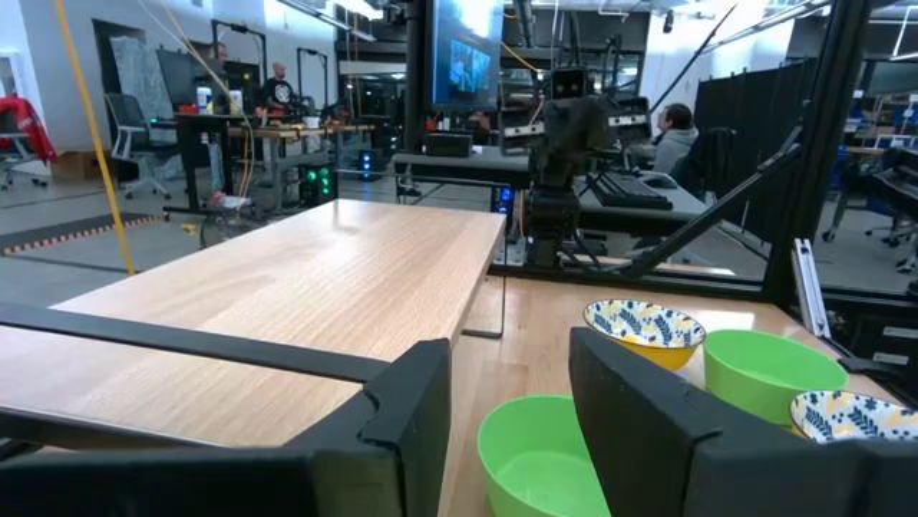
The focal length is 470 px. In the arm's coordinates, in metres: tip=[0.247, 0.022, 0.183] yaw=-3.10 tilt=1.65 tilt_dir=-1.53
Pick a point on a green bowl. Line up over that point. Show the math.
Green bowl: pixel (748, 378)
Going straight down, the gripper lands at: (490, 510)
Offset right in the image ≈ 0.258 m
Offset up in the image ≈ 0.274 m
Image right, in the arm's axes = (cos(yaw), sin(yaw)) = (cos(-3.10), sin(-3.10)) = (-0.999, -0.042)
Image up, in the arm's axes = (-sin(yaw), cos(yaw)) = (0.042, -0.999)
Move = offset right · image right + offset up · image up = 0.258 · (-0.999, -0.042) + 0.274 · (0.042, -0.999) = (-0.246, -0.285) m
Goal = tip + move = (0.247, 0.022) + (-0.246, -0.285) = (0.001, -0.263) m
Distance to move = √((-0.246)² + (-0.285)²) = 0.376 m
Lined up before moving (within 0.02 m)? 0.376 ≥ 0.02, so no
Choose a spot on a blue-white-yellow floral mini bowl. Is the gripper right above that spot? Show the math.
Blue-white-yellow floral mini bowl: pixel (834, 415)
Going straight down, the gripper lands at: (490, 510)
Offset right in the image ≈ 0.299 m
Offset up in the image ≈ 0.223 m
Image right, in the arm's axes = (cos(yaw), sin(yaw)) = (cos(-3.10), sin(-3.10)) = (-0.999, -0.042)
Image up, in the arm's axes = (-sin(yaw), cos(yaw)) = (0.042, -0.999)
Move = offset right · image right + offset up · image up = 0.299 · (-0.999, -0.042) + 0.223 · (0.042, -0.999) = (-0.289, -0.235) m
Goal = tip + move = (0.247, 0.022) + (-0.289, -0.235) = (-0.042, -0.213) m
Distance to move = √((-0.289)² + (-0.235)²) = 0.372 m
Lined up (within 0.02 m)? 0.372 ≥ 0.02, so no
